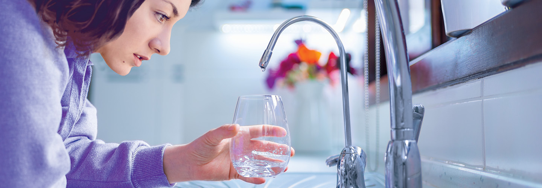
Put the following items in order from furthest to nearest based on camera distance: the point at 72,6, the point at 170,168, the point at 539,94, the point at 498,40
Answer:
the point at 170,168 → the point at 72,6 → the point at 498,40 → the point at 539,94

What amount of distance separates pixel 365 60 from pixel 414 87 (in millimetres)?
480

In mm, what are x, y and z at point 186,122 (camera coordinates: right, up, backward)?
(-561, -190, -2471)

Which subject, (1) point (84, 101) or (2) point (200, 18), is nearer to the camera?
(1) point (84, 101)

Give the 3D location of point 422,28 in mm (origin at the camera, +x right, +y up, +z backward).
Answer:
(430, 186, -1058)

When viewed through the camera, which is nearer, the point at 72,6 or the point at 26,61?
the point at 26,61

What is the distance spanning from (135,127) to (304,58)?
1.30m

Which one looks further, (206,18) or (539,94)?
(206,18)

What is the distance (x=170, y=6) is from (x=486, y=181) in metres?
0.64

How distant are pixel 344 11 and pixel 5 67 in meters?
1.73

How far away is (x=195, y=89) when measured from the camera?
247cm

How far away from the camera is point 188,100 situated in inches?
97.1

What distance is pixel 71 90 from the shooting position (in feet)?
2.22

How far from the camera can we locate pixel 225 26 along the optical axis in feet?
7.68

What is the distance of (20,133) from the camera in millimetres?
430

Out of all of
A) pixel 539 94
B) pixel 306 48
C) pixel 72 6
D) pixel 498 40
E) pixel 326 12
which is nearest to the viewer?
pixel 539 94

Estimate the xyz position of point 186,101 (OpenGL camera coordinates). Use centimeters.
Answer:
(-56, -5, -246)

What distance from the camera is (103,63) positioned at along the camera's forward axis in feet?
7.87

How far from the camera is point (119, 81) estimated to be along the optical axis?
2398mm

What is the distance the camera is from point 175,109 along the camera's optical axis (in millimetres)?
2408

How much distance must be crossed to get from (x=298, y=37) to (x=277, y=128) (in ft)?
6.01

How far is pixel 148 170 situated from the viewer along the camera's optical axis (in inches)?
29.1

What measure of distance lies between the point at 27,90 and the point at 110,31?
0.27 metres
